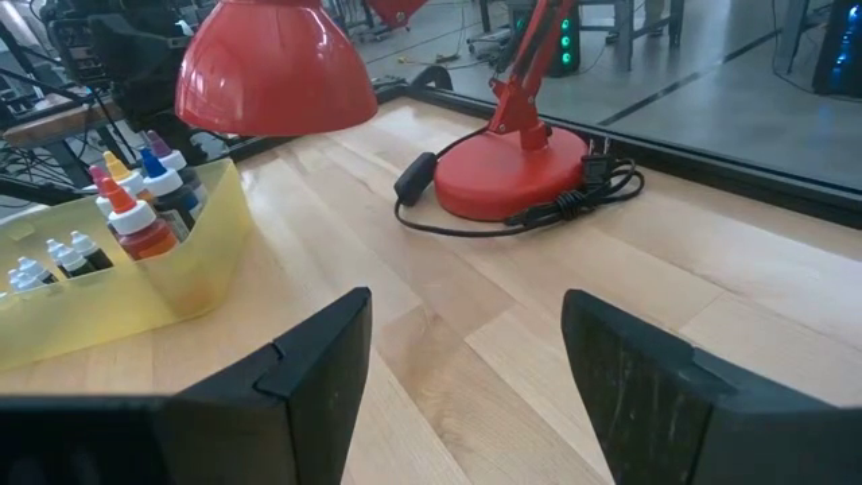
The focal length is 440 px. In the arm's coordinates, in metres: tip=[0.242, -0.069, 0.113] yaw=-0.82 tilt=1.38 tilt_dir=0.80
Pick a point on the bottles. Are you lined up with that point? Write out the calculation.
Bottles: pixel (135, 202)
Where the gripper would land if lowered vertically: below the image
Gap right in the image ≈ -0.238 m
Gap up in the image ≈ 0.202 m
Image right, in the arm's axes = (cos(yaw), sin(yaw)) = (cos(-0.82), sin(-0.82)) = (0.682, -0.731)
Image up, in the arm's axes = (-sin(yaw), cos(yaw)) = (0.731, 0.682)
Move = gap right × image right + gap up × image up = -0.238 × (0.682, -0.731) + 0.202 × (0.731, 0.682) = (-0.015, 0.312) m
New position = tip + move = (0.242, -0.069) + (-0.015, 0.312) = (0.227, 0.243) m
Length of the move = √((-0.015)² + 0.312²) = 0.312 m
Lined up (within 0.02 m)? 0.312 ≥ 0.02, so no
